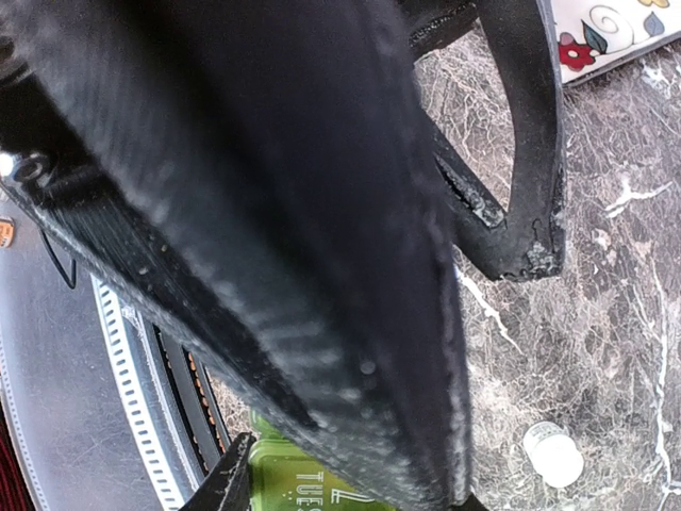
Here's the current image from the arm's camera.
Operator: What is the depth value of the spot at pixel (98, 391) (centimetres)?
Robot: Around 33.6 cm.
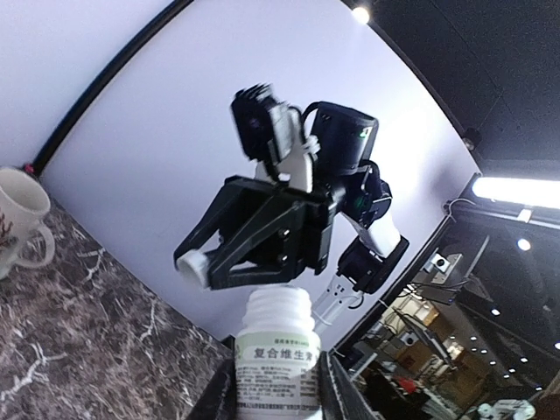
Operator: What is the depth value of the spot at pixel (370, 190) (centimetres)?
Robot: Around 33.0 cm.
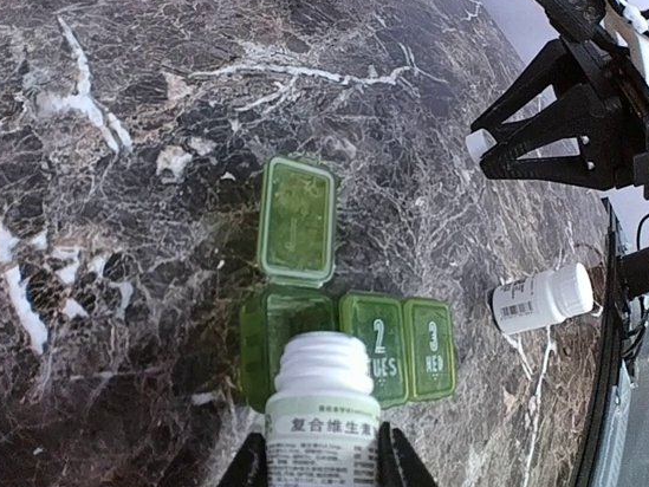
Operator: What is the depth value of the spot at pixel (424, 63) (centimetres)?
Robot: Around 29.7 cm.
